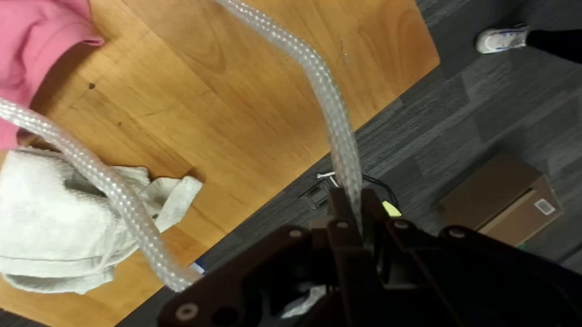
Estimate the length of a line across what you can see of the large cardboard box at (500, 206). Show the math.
True size ≈ 46.5 cm
Endpoints: (475, 172), (525, 240)
Size in pixels = √((525 - 475)² + (240 - 172)²) = 84 px
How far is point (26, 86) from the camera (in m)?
0.29
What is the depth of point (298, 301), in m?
0.12
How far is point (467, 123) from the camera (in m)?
1.58
